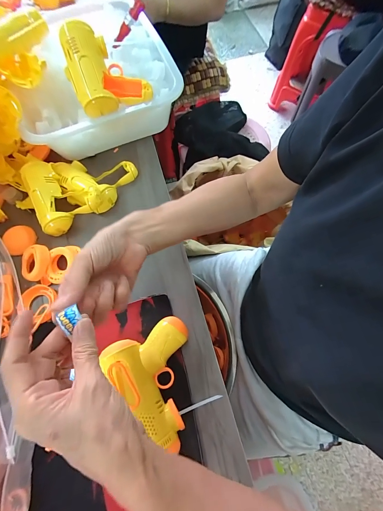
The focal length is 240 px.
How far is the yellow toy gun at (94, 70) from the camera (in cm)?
40.2
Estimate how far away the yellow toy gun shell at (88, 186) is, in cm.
44.1
